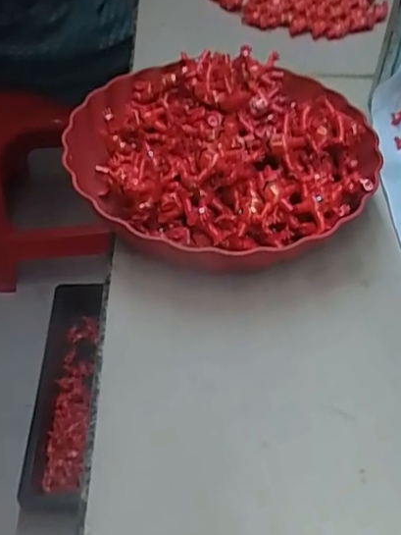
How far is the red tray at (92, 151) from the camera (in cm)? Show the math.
Opposite edges: (62, 165), (379, 180)
Real size: about 25.5 cm
Size in the image = sqrt((379 - 62)^2 + (180 - 165)^2) = 317 px
Focal length: about 590 px
Distance from the camera = focal length * real size / size in the image = 590 * 25.5 / 317 = 47.5 cm
